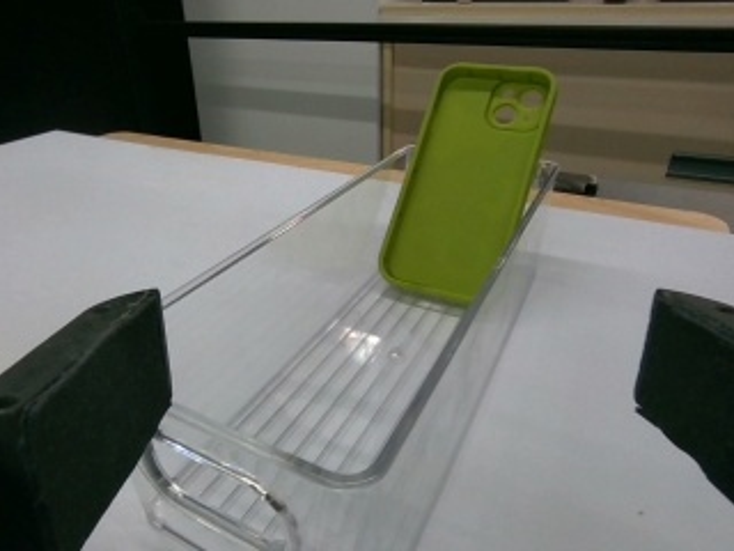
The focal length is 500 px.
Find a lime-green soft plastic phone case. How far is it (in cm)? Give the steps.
Pixel: (471, 175)
Opposite edges: (431, 295), (506, 68)
Apparent span = √((506 - 431)² + (295 - 68)²) = 239 px
Physical span ≈ 15.2 cm
Distance = focal length × physical span / apparent span = 500 × 15.2 / 239 = 31.8 cm
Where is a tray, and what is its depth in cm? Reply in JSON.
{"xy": [331, 366], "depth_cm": 24.7}
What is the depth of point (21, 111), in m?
1.389
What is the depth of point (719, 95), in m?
1.155
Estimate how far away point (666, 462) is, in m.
0.194
